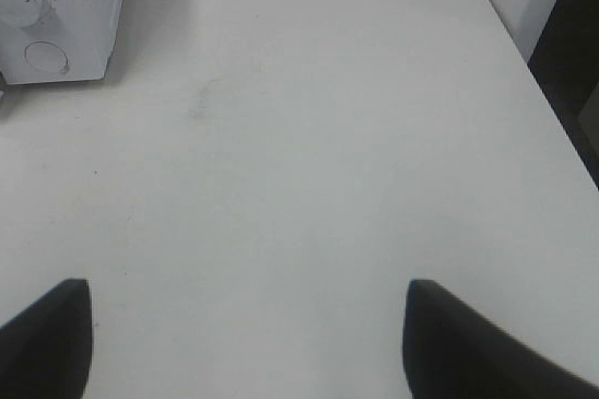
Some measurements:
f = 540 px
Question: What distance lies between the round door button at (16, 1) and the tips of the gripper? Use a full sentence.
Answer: Distance from the claw tips to the round door button at (16, 1) is estimated at 399 mm.

